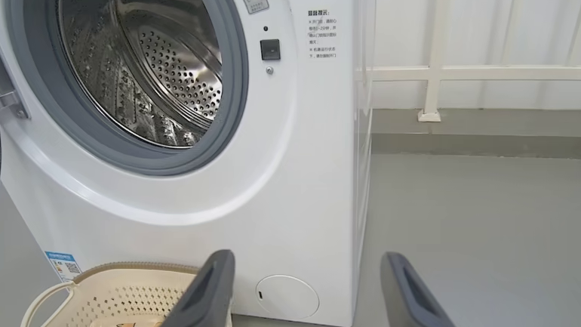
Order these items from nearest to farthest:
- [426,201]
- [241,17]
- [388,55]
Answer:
[241,17] → [426,201] → [388,55]

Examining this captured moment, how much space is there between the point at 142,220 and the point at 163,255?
0.235 feet

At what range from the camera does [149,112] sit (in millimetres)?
573

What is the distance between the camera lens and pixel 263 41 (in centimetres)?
42.4

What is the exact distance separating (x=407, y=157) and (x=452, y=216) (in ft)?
1.08

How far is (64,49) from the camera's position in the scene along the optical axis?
524mm

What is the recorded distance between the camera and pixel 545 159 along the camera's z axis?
3.575 feet

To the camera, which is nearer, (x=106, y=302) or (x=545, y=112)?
(x=106, y=302)

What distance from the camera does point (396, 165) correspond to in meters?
1.15

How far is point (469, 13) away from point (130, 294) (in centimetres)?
113.6

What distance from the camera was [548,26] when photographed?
1068 millimetres

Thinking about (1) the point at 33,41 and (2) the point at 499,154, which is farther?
(2) the point at 499,154

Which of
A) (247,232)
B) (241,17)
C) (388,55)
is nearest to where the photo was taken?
(241,17)

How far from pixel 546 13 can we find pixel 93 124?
117.2 centimetres

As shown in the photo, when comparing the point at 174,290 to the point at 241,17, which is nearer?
the point at 241,17

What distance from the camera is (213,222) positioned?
0.55 m

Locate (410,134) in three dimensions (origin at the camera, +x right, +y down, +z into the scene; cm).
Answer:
(35.9, -8.4, 112.8)

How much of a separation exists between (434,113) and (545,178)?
1.204 feet

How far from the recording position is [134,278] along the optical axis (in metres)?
0.63

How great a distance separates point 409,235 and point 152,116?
1.922 ft

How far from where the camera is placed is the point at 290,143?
0.46 meters

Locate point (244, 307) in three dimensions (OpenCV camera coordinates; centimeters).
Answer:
(-8.0, 24.7, 62.0)

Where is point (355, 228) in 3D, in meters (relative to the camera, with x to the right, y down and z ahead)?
(0.088, 0.089, 0.506)
